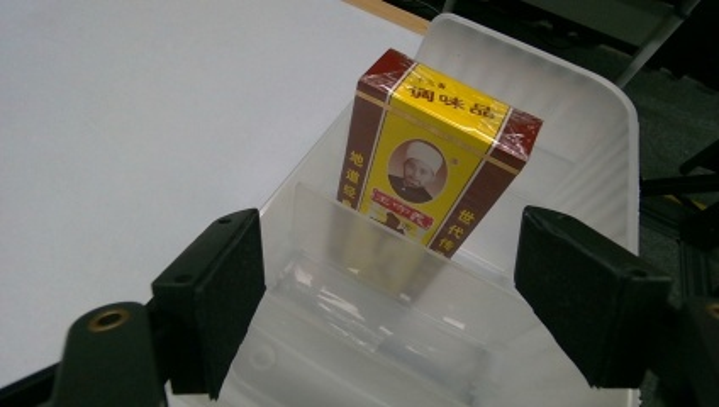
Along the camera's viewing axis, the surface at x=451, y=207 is 6 inches out.
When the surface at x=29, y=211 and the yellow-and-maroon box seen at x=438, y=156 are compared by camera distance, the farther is the surface at x=29, y=211.
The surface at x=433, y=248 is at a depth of 7 inches.
